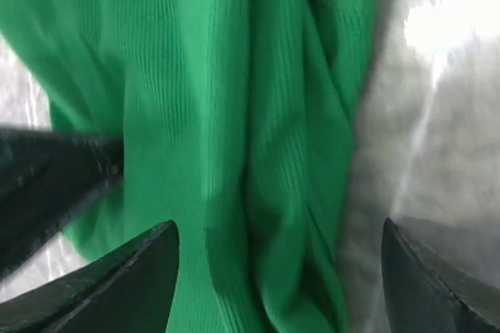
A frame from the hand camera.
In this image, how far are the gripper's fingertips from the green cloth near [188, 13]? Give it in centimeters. 7.1 cm
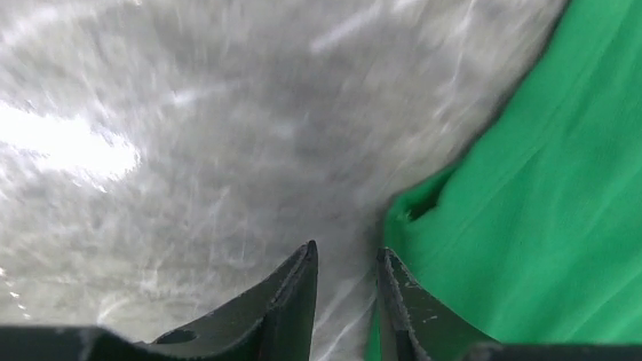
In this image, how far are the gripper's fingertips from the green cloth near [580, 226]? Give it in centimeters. 10.7 cm
